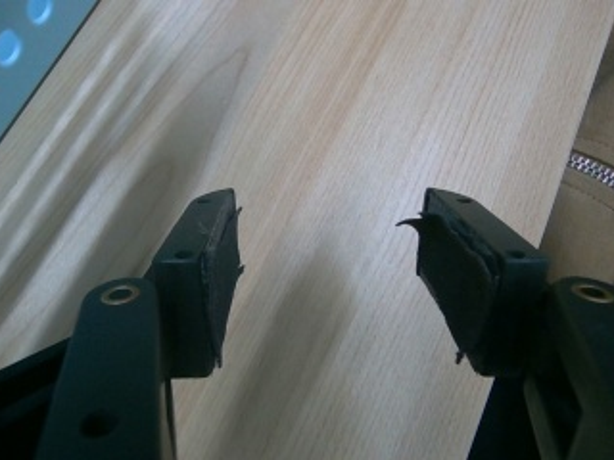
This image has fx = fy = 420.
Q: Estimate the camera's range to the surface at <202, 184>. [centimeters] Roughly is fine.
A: 13 centimeters
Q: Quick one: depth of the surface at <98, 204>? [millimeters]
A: 125 millimeters
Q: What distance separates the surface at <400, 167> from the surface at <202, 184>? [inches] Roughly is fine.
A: 3 inches
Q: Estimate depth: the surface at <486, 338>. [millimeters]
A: 77 millimeters
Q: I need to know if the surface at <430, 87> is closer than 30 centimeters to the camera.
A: yep
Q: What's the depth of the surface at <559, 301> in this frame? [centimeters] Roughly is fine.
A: 7 centimeters
